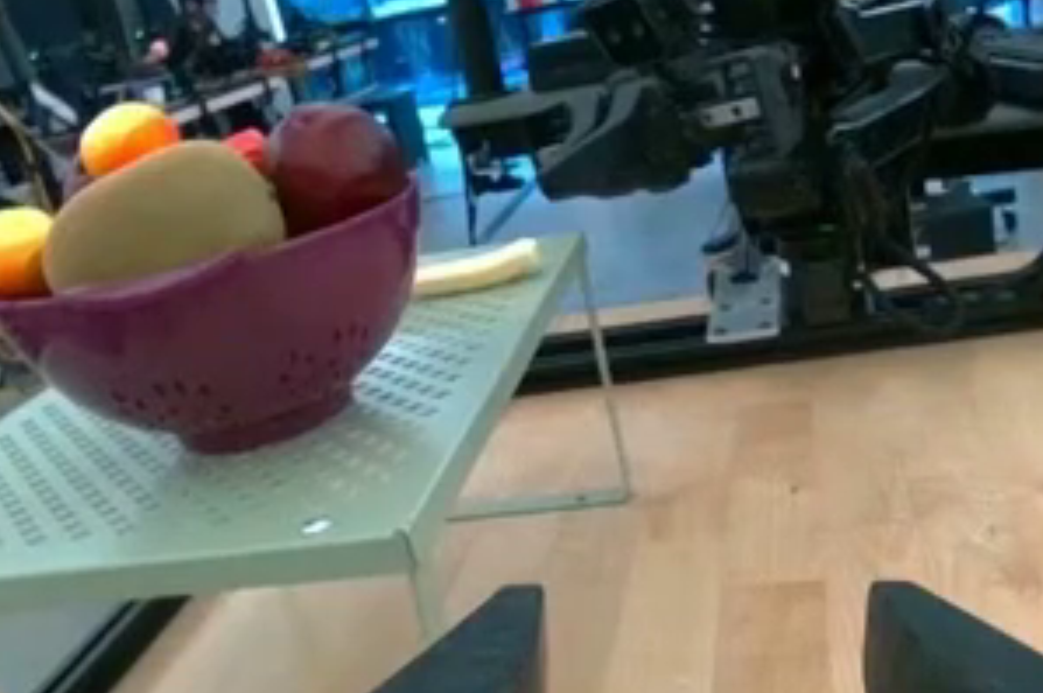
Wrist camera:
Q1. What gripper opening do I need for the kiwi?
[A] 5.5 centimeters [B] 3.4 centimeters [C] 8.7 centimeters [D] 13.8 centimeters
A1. B

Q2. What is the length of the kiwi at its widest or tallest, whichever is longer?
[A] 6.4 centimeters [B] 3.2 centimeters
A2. A

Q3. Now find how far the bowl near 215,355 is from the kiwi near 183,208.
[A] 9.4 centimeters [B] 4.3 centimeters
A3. B

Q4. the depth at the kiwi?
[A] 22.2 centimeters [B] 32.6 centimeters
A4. B

